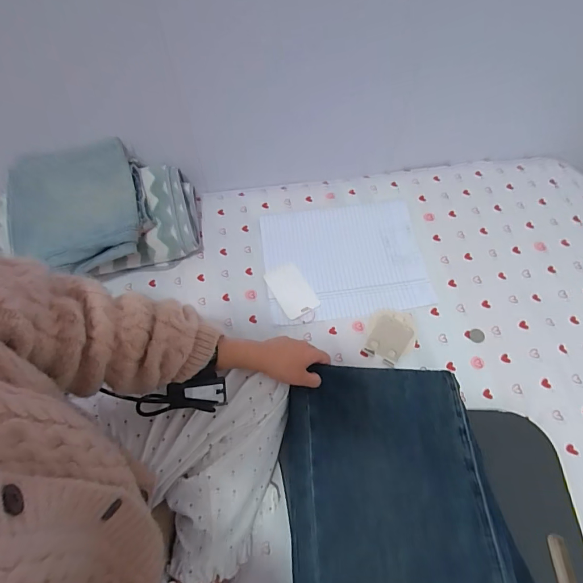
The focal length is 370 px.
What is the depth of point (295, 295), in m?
0.681
